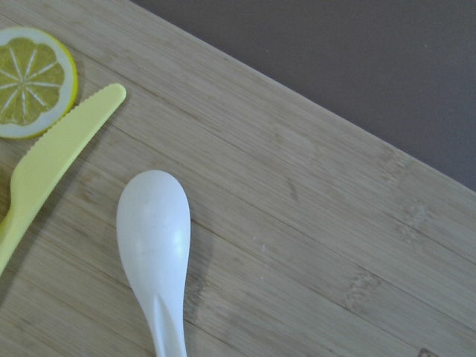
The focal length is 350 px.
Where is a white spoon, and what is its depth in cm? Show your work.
Pixel: (152, 222)
Edges: (153, 170), (153, 341)
Apparent size = 341 - 170 = 171 px
Actual size: about 8.5 cm
Distance from the camera = focal length * actual size / apparent size = 350 * 8.5 / 171 = 17.4 cm
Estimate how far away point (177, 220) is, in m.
0.171
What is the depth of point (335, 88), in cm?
19.1
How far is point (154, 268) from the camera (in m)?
0.166
